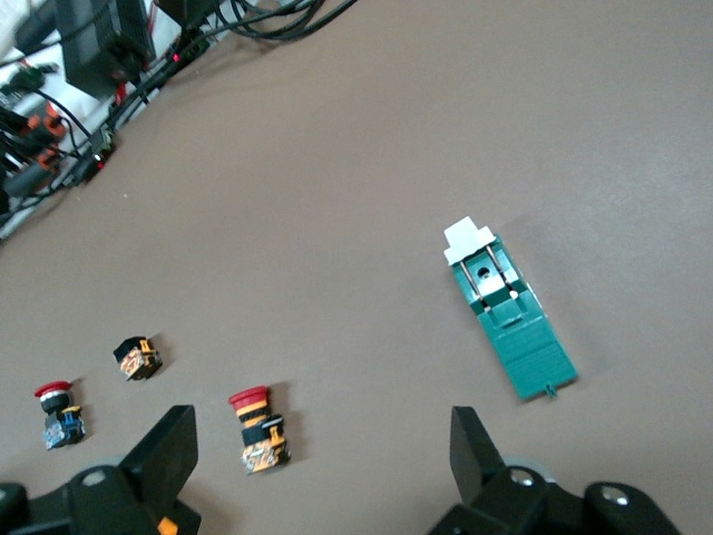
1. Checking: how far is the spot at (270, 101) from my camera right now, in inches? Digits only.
19.4
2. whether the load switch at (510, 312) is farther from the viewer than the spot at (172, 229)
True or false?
false
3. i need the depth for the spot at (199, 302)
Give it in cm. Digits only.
49.2
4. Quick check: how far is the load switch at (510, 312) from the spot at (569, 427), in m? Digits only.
0.095
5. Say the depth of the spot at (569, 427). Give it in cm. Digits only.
31.3
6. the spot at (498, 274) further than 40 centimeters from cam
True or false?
false
